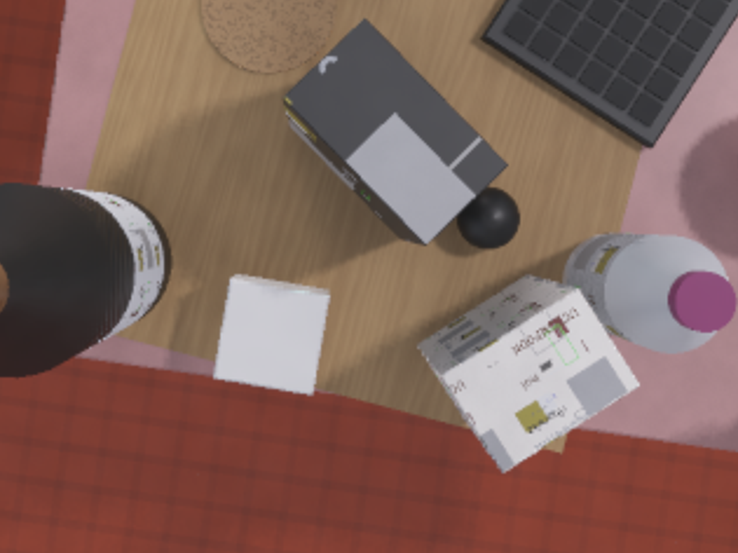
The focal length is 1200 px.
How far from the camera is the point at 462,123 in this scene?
0.588 m

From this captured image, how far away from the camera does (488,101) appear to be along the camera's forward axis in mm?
774

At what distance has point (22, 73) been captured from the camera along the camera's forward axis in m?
1.624

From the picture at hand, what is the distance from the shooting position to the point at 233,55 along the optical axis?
76.1 centimetres

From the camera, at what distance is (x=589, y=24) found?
0.757 meters

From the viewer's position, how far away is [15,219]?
1.664 feet
